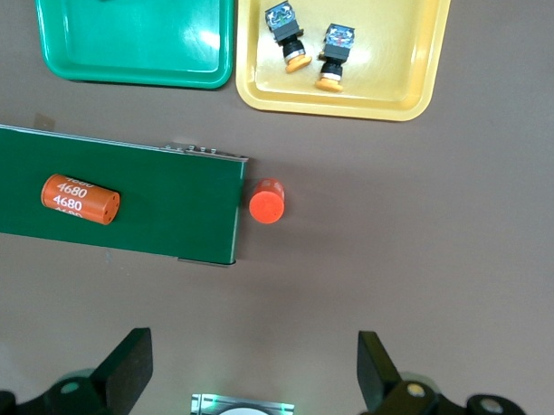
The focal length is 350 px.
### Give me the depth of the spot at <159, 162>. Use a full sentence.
The range from the camera to the spot at <159, 162> is 0.462 metres.

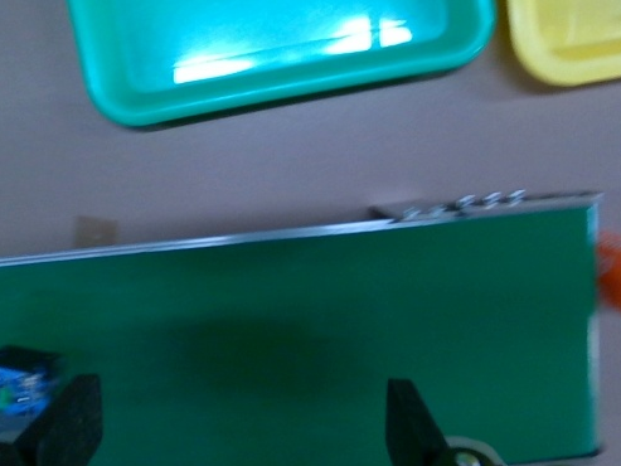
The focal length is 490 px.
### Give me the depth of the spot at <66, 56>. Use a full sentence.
The range from the camera to the spot at <66, 56> is 0.305 metres.

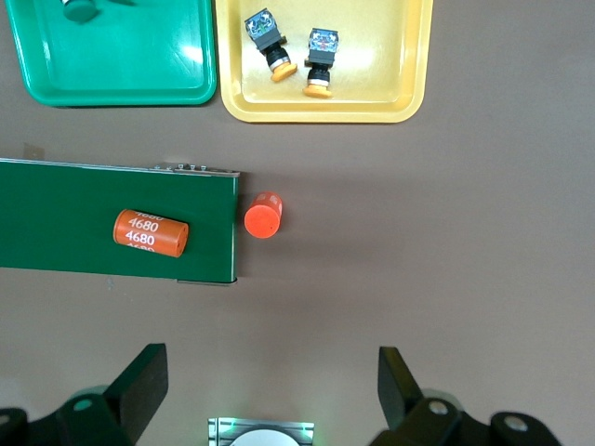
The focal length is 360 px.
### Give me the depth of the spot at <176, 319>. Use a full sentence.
The range from the camera to the spot at <176, 319> is 0.602 metres.

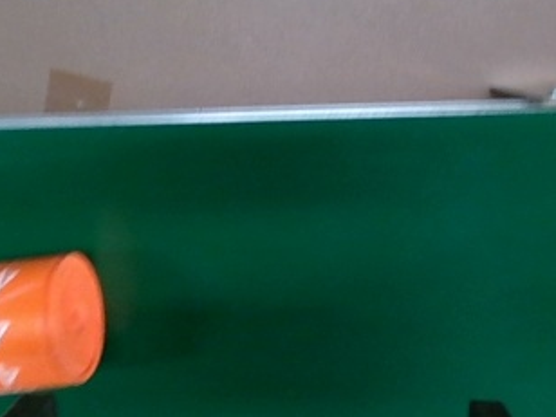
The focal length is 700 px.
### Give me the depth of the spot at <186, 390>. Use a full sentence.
The range from the camera to the spot at <186, 390> is 0.279 metres.

